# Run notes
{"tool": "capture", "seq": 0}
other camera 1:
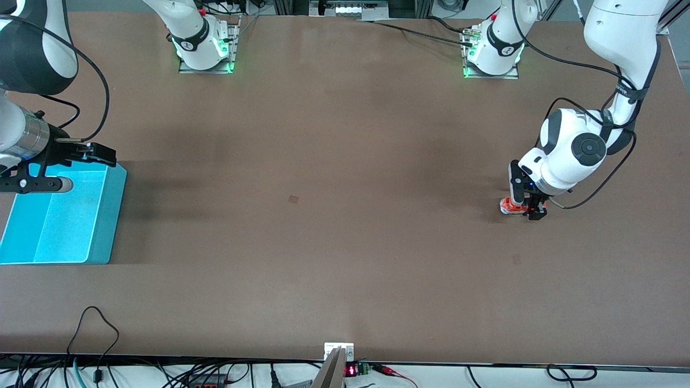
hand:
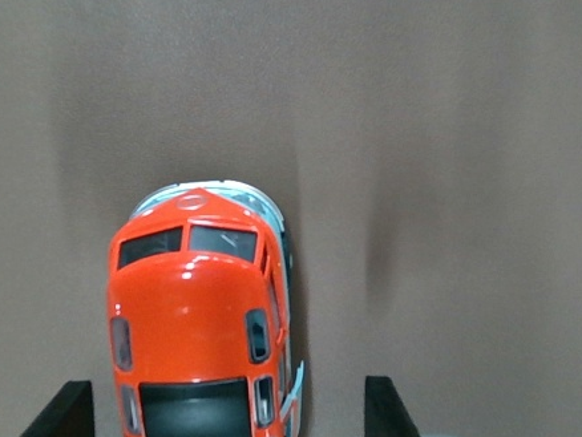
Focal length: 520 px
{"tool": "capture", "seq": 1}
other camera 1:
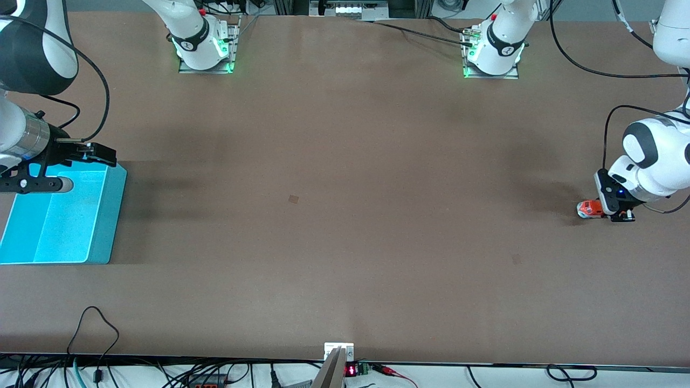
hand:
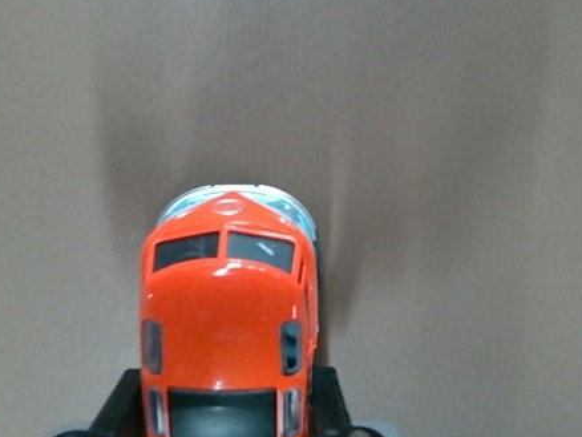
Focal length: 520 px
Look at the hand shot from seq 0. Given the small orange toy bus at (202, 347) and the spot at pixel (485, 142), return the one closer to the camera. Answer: The small orange toy bus at (202, 347)
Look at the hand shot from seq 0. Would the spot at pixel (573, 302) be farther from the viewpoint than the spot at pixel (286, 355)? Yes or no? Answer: Yes
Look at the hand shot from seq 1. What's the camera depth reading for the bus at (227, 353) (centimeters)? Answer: Approximately 13.0 cm
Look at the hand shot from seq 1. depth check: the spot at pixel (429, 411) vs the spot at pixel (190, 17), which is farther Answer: The spot at pixel (429, 411)
